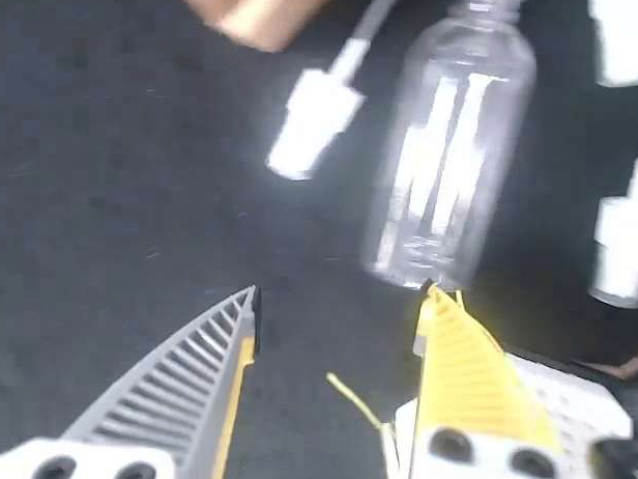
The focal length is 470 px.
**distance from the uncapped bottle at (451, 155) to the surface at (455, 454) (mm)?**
151 millimetres.

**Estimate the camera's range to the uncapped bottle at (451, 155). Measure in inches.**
8.1 inches.

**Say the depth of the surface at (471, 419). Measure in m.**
0.088 metres.

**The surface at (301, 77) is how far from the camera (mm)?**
209 millimetres.

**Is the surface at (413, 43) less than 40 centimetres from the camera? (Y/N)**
Y.

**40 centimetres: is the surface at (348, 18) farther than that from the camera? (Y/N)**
N.

